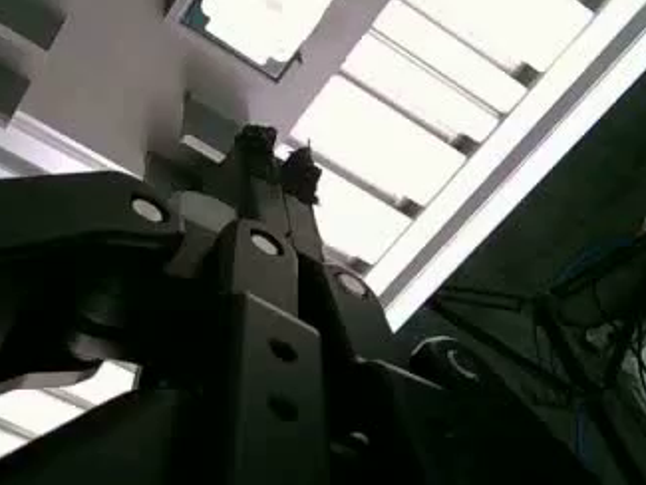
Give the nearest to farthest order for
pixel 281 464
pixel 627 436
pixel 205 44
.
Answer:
pixel 281 464, pixel 205 44, pixel 627 436

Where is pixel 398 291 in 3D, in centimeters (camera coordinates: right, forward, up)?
(3.8, 41.8, -2.5)

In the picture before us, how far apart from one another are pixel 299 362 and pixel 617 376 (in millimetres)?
1204

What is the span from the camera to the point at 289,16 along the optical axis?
0.31m

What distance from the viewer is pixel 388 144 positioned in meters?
0.37

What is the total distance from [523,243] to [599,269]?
0.13 meters

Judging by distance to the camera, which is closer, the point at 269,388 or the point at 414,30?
the point at 269,388

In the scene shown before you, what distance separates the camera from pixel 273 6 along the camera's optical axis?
12.21 inches

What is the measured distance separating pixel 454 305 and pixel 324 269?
1.32 metres

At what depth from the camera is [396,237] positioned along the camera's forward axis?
0.40m

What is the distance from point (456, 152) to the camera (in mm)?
379

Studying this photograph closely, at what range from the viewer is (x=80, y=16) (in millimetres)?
315

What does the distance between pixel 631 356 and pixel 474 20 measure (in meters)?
1.15

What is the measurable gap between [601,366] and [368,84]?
107.8 centimetres

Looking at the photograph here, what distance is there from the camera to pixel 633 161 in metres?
1.37

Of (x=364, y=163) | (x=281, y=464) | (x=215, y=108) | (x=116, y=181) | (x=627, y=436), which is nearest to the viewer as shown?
(x=281, y=464)

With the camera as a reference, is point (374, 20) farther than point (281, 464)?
Yes

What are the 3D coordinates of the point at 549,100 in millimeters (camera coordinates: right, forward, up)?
(99, 371, 63)

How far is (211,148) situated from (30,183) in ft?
0.69

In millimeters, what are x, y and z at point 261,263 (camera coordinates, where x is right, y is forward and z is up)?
(-9, 116, -3)

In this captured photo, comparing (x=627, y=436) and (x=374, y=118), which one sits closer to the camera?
(x=374, y=118)

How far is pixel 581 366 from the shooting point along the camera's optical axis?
1235 mm

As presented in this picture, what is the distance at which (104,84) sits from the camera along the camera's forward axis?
0.33 metres
